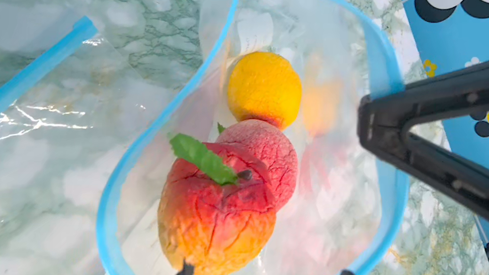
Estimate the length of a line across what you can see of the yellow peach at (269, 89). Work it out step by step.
Actual size ≈ 6.2 cm
Endpoints: (228, 80), (301, 97)
Apparent size = sqrt((301 - 228)^2 + (97 - 80)^2) = 75 px
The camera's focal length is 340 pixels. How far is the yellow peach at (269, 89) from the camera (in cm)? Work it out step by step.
Distance = focal length * actual size / apparent size = 340 * 6.2 / 75 = 28.1 cm
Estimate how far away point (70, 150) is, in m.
0.26
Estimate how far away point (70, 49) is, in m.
0.27
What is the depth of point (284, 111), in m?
0.27
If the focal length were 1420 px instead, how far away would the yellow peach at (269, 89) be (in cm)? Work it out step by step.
Distance = focal length * actual size / apparent size = 1420 * 6.2 / 75 = 117.4 cm
